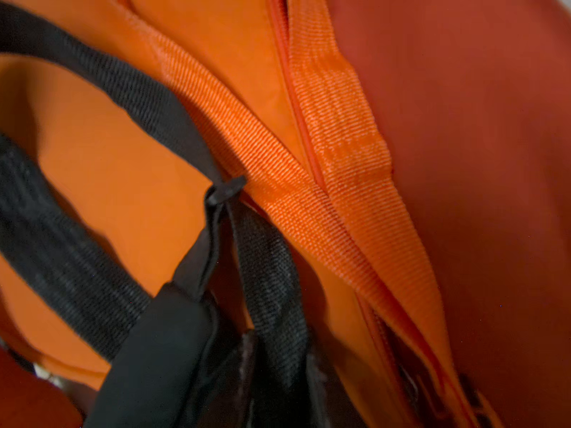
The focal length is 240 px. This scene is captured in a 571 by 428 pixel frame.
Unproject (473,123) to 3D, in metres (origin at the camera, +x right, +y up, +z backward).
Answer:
(0.066, 0.029, -0.084)

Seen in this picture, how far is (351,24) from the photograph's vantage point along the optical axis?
91 mm

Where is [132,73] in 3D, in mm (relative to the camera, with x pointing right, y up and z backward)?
(-62, 53, -94)

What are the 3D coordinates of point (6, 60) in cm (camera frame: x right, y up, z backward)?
(-13.0, 6.6, -10.6)

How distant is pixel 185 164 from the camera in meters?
0.103

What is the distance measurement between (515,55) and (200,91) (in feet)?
0.368

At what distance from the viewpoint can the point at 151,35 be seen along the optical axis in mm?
94

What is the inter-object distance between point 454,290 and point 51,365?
0.182 meters

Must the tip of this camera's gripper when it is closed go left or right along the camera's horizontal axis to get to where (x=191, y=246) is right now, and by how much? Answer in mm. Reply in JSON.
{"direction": "left", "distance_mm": 38}

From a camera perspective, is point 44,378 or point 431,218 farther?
point 44,378

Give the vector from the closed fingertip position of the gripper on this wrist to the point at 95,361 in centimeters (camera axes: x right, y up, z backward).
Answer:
(-8.7, -1.7, -1.5)

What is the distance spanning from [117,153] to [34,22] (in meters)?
0.058

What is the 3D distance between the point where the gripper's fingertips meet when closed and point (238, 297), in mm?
24

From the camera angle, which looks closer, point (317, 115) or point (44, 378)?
point (317, 115)

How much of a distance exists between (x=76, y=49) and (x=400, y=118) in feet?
0.434

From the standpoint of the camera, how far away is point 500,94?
8.2 cm

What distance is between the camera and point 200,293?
9.6 cm

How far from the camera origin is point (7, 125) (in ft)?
0.353

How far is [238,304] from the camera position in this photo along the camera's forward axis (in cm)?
10.2

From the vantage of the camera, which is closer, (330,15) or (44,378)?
(330,15)

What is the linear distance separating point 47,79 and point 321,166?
5.15 inches

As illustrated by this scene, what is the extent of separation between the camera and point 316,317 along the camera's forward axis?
0.097 meters

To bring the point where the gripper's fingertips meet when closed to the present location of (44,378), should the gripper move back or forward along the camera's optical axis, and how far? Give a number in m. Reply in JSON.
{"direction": "forward", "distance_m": 0.021}

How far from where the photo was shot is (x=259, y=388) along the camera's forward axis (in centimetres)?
8.6

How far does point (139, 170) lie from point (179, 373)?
79 mm
